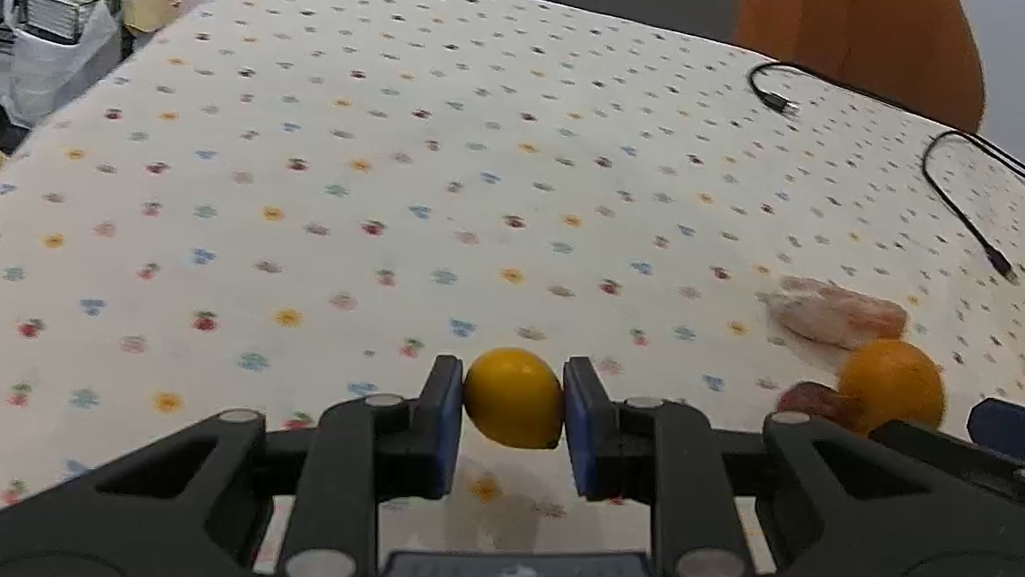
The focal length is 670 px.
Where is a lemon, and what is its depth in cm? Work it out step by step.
Location: (511, 391)
Opposite edges: (513, 348), (513, 447)
Size in pixels = 447 − 348 = 99 px
Physical size ≈ 2.2 cm
Depth = focal length × physical size / size in pixels = 670 × 2.2 / 99 = 14.9 cm
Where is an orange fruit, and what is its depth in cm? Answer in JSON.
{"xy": [889, 378], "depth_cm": 19.5}
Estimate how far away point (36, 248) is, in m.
0.186
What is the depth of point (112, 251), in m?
0.198
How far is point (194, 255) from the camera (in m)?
0.209
